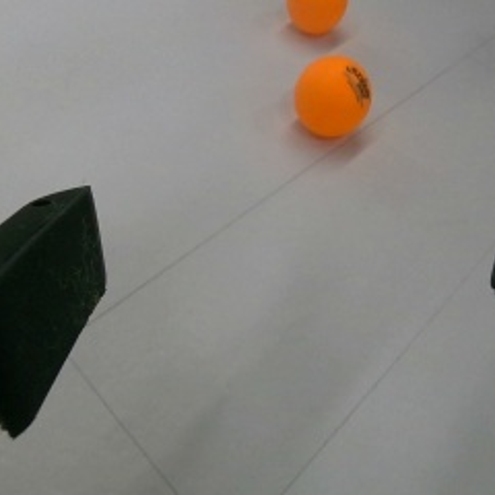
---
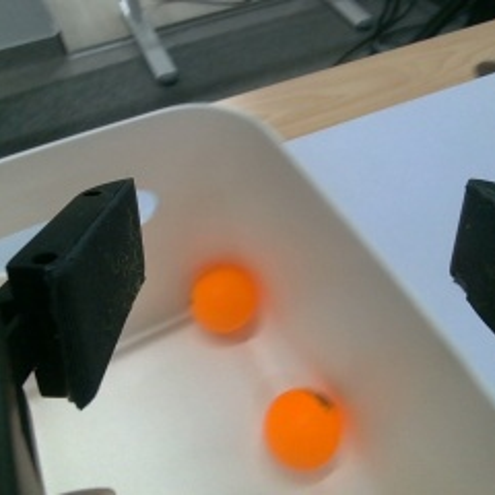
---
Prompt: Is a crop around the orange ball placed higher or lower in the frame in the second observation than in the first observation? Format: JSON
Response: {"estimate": "lower"}

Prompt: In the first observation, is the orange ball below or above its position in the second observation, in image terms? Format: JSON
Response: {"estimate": "above"}

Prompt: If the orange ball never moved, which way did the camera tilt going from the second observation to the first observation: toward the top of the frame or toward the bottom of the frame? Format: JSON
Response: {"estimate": "toward the bottom of the frame"}

